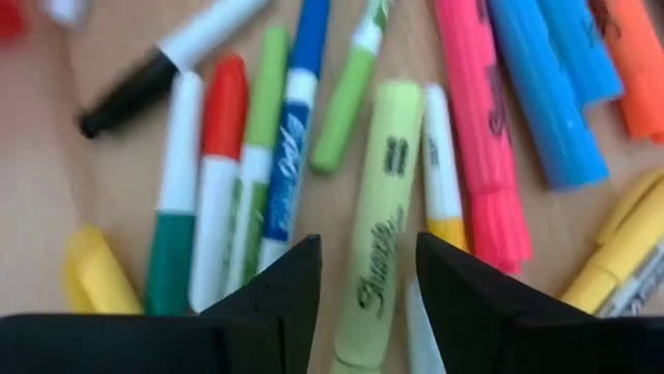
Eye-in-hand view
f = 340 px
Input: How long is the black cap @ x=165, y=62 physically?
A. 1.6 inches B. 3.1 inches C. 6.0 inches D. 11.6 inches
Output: A
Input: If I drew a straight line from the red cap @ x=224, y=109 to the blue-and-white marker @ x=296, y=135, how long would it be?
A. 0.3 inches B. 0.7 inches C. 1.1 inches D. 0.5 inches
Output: C
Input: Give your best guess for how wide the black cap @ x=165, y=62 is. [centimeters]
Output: 1.3 centimeters
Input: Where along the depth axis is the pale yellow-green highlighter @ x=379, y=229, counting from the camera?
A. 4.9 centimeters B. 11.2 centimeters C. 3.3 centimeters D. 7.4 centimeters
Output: B
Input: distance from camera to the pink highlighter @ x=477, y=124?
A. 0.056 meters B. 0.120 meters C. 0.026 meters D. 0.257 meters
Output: B
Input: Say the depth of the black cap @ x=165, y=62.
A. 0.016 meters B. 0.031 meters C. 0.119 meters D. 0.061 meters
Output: C
